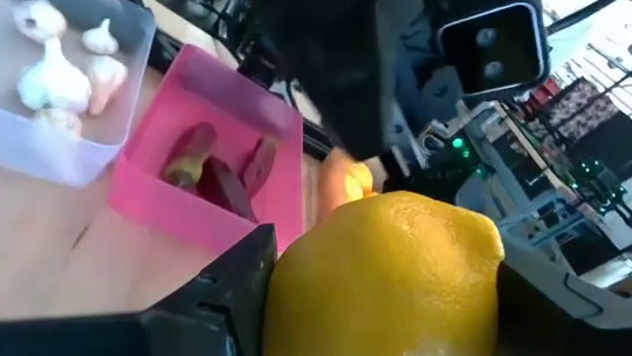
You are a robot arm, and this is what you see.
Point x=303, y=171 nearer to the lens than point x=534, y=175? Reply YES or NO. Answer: YES
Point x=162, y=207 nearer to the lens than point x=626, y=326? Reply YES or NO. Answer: NO
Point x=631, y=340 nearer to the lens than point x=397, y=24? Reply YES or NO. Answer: YES
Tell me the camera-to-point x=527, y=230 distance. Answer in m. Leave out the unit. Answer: 3.632
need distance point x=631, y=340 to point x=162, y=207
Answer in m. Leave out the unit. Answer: 0.346
